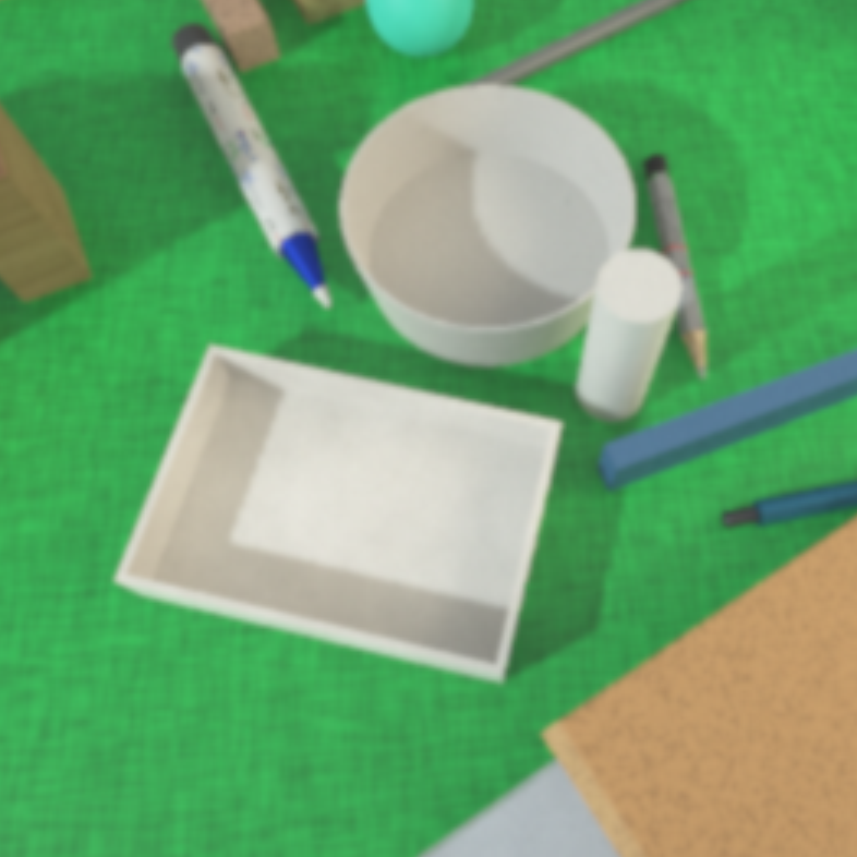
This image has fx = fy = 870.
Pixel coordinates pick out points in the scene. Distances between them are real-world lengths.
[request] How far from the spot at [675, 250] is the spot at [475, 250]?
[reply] 7.0 centimetres
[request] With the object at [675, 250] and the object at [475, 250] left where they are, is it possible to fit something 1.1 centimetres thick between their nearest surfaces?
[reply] yep
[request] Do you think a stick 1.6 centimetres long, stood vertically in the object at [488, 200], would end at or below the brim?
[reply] yep
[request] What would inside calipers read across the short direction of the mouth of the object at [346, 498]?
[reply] 7.2 centimetres
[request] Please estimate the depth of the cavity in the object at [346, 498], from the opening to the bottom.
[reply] 1.8 centimetres
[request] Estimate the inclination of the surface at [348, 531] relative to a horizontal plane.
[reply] 0°
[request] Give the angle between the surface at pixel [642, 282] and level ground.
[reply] 0°
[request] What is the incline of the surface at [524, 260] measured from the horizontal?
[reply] 0°
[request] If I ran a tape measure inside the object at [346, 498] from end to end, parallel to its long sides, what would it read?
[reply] 10.8 centimetres
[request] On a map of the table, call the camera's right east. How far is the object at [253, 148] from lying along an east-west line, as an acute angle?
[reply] 64°
